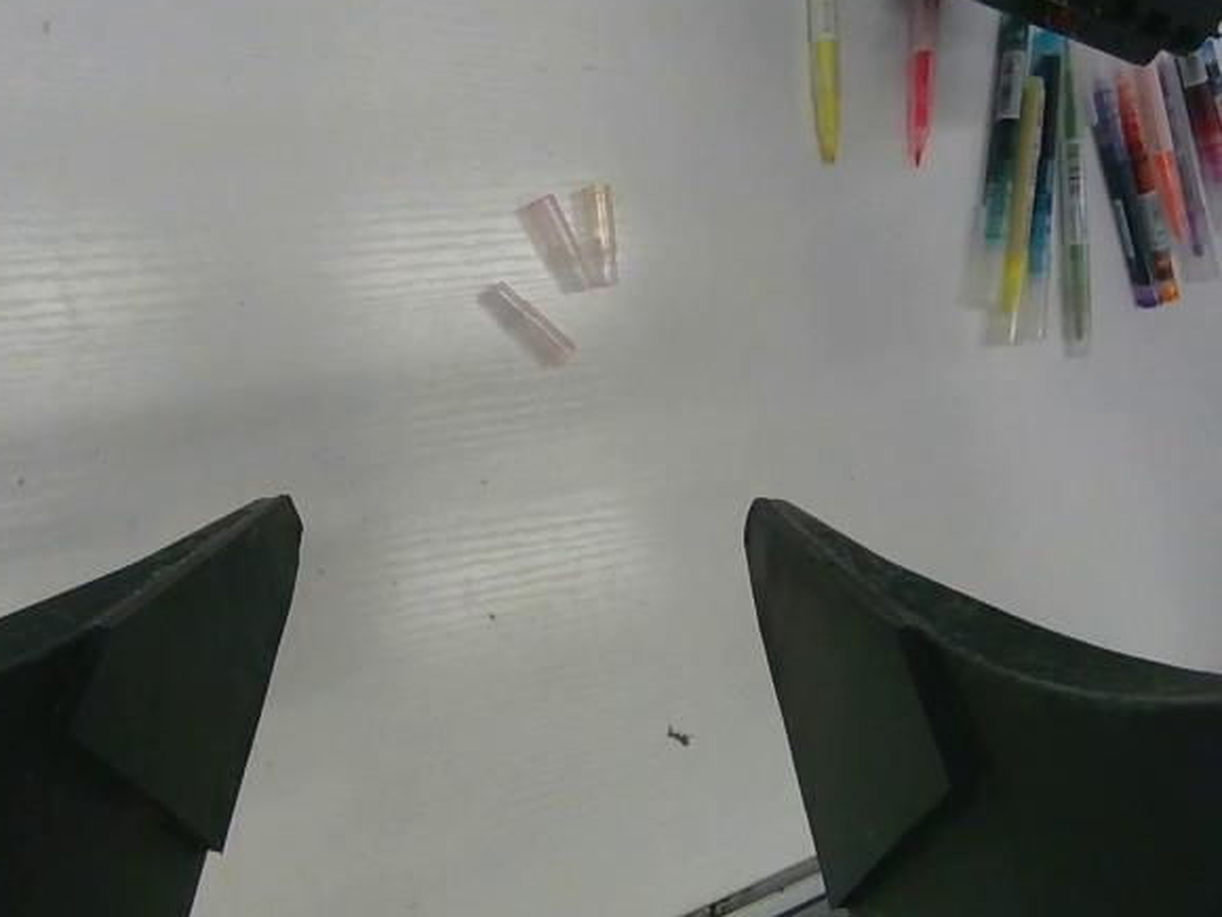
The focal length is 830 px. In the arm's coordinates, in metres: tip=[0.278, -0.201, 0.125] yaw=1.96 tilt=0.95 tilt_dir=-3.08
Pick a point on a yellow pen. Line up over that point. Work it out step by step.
Yellow pen: pixel (1003, 329)
Where the gripper would land: (381, 474)
Error right in the image ≈ 0.280 m
Error up in the image ≈ 0.056 m
Image right, in the arm's axes = (cos(yaw), sin(yaw)) = (cos(1.96), sin(1.96)) = (-0.379, 0.925)
Image up, in the arm's axes = (-sin(yaw), cos(yaw)) = (-0.925, -0.379)
Move = error right × image right + error up × image up = 0.280 × (-0.379, 0.925) + 0.056 × (-0.925, -0.379) = (-0.158, 0.238) m
Target = tip + move = (0.278, -0.201) + (-0.158, 0.238) = (0.120, 0.037) m
Length of the move = √((-0.158)² + 0.238²) = 0.286 m
Already lined up (within 0.02 m)? 0.286 ≥ 0.02, so no
